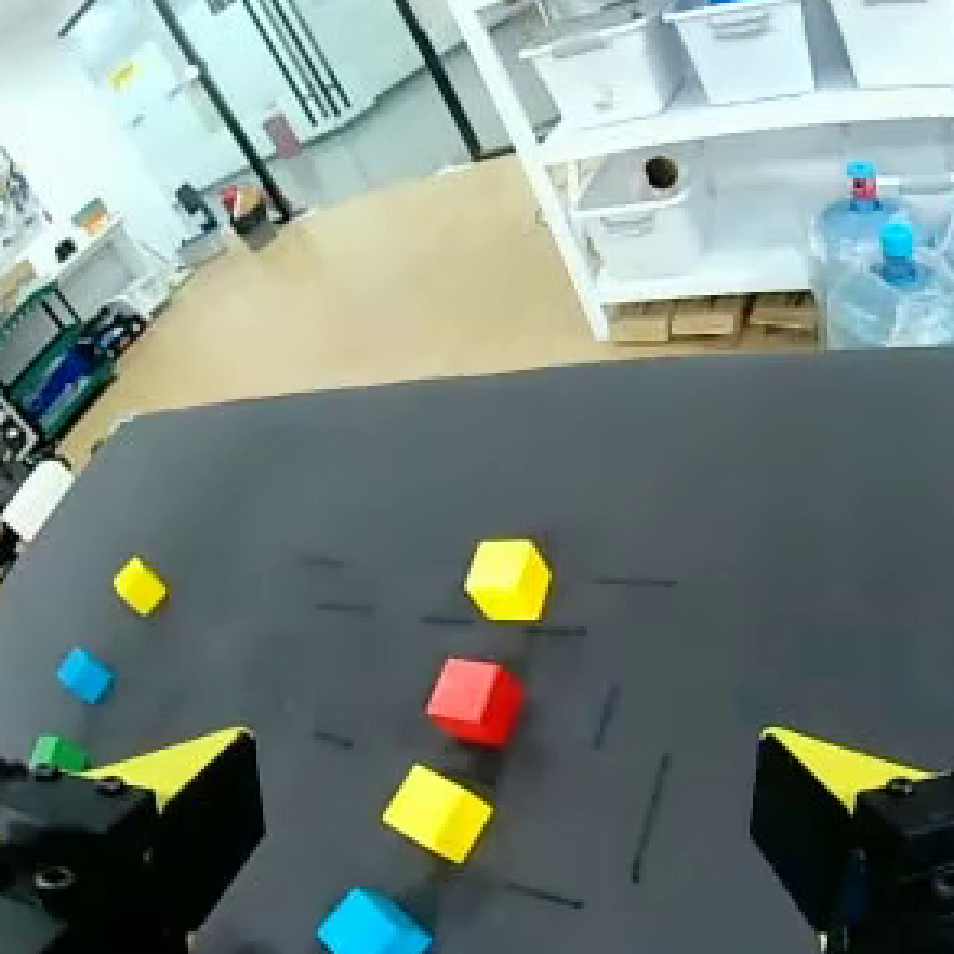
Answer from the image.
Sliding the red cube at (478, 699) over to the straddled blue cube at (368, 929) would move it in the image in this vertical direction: down.
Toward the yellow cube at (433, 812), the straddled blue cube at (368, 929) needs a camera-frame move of 0.026 metres right, 0.044 metres up and 0.030 metres forward.
